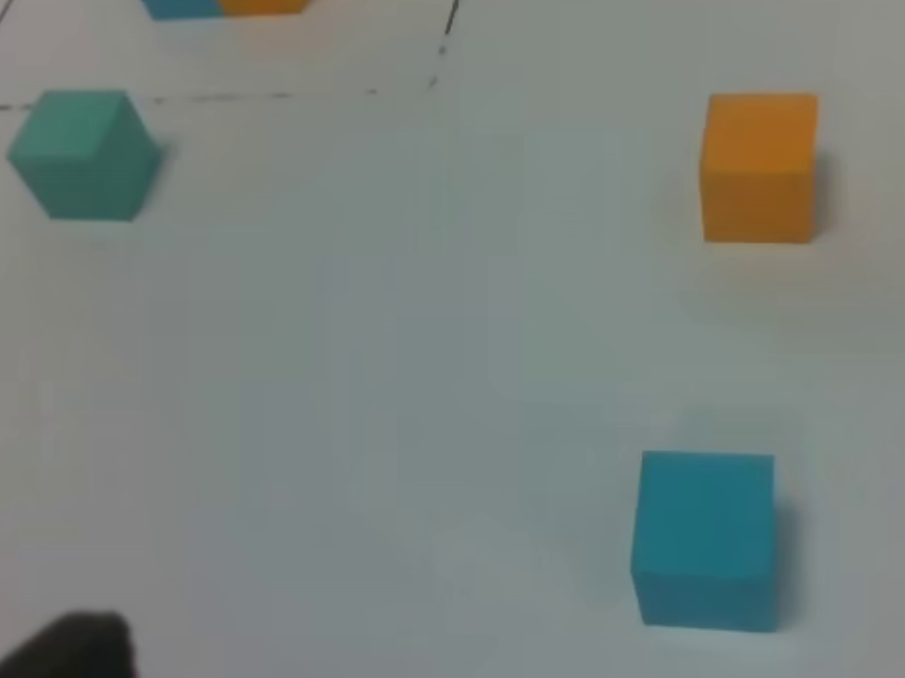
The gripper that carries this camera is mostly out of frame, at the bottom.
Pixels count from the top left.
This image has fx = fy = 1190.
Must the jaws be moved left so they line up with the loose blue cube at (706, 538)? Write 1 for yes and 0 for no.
0

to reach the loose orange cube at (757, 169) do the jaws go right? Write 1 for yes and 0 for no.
1

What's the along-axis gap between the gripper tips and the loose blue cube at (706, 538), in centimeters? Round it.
Roughly 21 centimeters ahead of the tips.

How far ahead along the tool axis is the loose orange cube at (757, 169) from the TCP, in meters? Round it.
Around 0.33 meters forward.

